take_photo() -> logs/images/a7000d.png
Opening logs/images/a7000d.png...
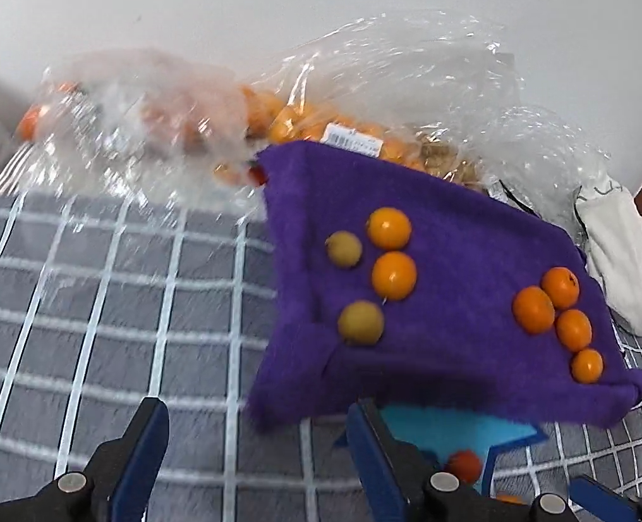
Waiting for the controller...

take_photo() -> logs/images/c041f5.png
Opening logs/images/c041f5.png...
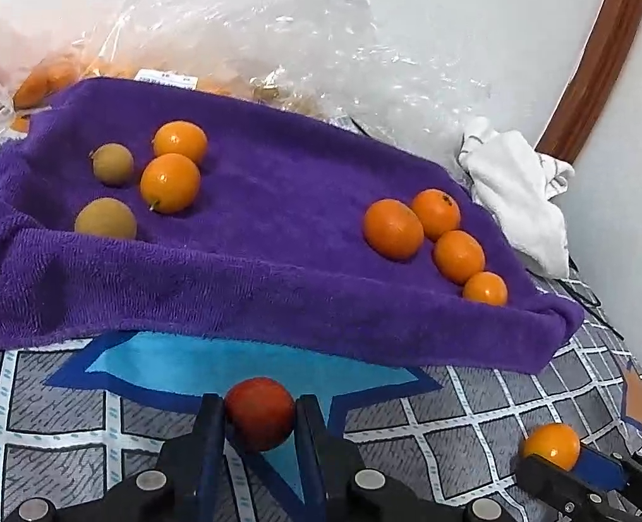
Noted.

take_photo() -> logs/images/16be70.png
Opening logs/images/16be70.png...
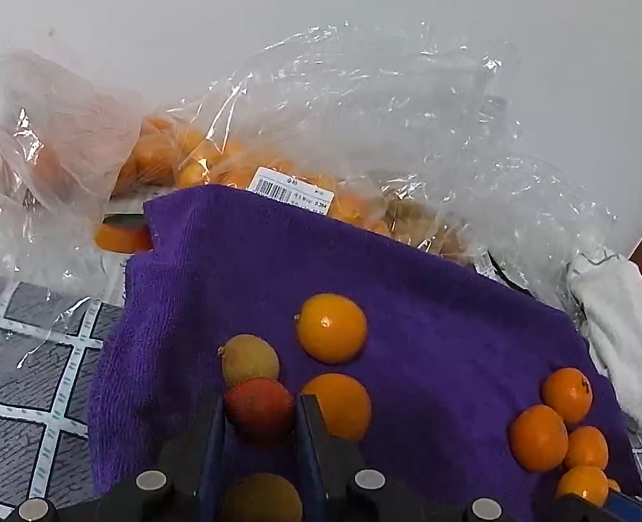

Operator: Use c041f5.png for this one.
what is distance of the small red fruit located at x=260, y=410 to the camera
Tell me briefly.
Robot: About 10.8cm from the camera.
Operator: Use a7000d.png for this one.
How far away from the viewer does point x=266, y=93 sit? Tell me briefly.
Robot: I'd say 37.0cm.
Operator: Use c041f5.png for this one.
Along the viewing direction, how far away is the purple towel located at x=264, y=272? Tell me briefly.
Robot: That's 14.4cm.
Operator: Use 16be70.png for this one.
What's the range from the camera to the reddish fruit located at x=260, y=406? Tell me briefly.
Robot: 10.9cm, roughly.
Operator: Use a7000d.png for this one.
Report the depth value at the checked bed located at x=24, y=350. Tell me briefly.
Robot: I'd estimate 16.8cm.
